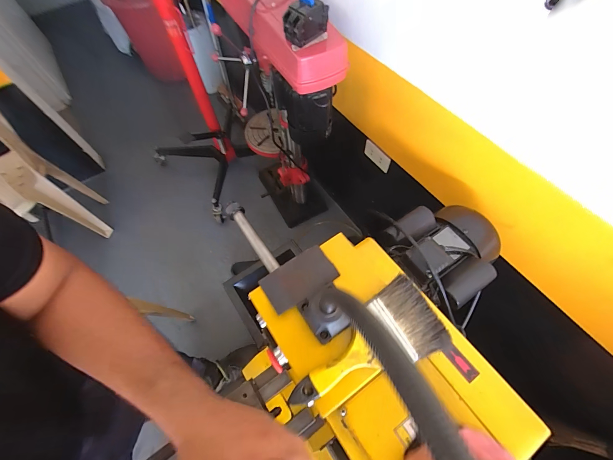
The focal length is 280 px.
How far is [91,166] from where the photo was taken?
1647 mm

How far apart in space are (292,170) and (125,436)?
0.975 meters

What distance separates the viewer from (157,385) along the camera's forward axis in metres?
0.291

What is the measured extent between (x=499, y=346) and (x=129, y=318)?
3.417ft

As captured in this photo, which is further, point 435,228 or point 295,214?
point 295,214

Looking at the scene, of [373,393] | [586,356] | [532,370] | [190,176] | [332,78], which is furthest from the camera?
[190,176]

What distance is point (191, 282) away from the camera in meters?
1.440

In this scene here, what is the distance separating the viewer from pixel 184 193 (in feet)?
5.810

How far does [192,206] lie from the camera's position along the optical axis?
5.649 ft

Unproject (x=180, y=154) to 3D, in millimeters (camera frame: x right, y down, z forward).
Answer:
(-751, -450, 1653)

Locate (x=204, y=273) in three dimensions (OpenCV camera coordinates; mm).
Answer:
(-531, 225, 1447)

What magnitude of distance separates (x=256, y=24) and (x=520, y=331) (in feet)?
3.734

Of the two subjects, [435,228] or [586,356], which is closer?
[435,228]

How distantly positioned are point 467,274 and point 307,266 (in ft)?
1.184

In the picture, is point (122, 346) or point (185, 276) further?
point (185, 276)

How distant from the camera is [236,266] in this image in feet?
4.336

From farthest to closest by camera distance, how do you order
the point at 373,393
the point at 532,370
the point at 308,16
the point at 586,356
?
the point at 532,370 > the point at 586,356 > the point at 308,16 > the point at 373,393

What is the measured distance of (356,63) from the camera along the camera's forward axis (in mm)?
816

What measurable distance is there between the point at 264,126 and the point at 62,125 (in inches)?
46.45

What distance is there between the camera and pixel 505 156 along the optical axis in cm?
69.9

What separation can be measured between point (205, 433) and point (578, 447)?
1.029 m

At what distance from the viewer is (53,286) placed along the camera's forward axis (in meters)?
0.306

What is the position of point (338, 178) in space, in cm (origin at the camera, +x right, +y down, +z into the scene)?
(15.8, -25.2, 135.8)
